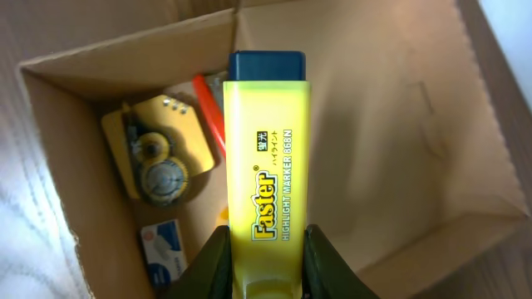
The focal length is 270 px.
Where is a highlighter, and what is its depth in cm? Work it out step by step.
Location: (267, 87)
Opposite edges: (227, 174), (307, 174)
Size in the image = 307 - 227 = 80 px
Real size ≈ 2.3 cm
Distance from the camera = focal length × real size / size in the image = 270 × 2.3 / 80 = 7.8 cm
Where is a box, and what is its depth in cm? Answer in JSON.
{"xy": [421, 148], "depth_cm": 20.2}
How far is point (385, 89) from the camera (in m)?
0.200
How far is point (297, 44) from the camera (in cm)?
18.4
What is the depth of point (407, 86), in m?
0.206
